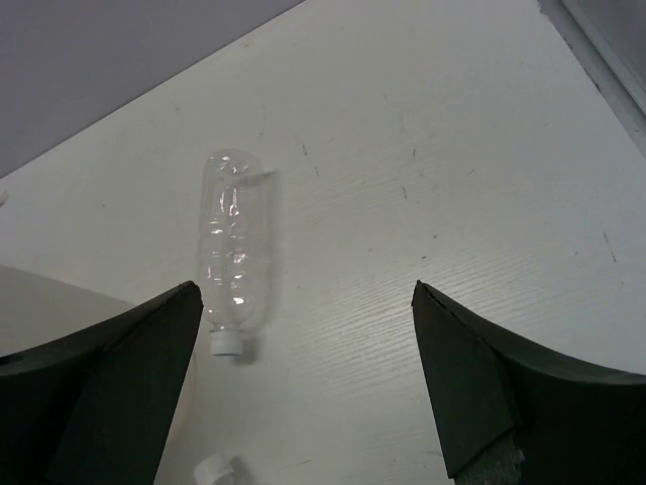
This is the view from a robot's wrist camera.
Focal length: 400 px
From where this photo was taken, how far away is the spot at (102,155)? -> I'd estimate 23.6 in.
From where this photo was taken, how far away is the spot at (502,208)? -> I'd estimate 13.6 in.
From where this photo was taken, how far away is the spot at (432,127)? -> I'd estimate 15.6 in.
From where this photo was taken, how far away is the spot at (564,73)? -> I'd estimate 14.2 in.
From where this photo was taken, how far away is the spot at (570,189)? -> I'd estimate 12.9 in.
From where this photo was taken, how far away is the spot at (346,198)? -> I'd estimate 16.2 in.
